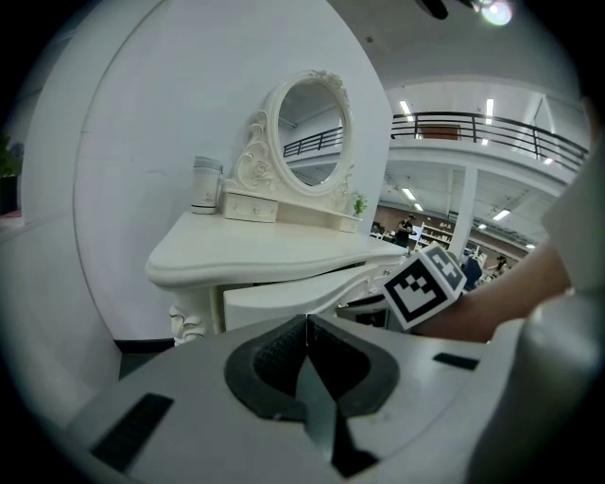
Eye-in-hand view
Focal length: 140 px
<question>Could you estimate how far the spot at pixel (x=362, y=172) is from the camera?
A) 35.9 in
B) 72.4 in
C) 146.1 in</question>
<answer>A</answer>
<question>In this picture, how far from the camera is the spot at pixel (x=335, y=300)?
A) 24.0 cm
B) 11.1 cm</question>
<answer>A</answer>
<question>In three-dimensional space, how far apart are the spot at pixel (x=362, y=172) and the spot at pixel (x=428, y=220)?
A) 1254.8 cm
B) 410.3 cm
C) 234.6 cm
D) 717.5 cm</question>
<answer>D</answer>
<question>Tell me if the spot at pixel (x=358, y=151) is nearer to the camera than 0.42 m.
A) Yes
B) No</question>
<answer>B</answer>
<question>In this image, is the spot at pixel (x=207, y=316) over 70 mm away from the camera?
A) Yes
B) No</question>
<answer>A</answer>
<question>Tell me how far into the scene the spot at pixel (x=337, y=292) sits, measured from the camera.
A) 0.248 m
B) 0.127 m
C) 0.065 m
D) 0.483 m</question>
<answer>A</answer>
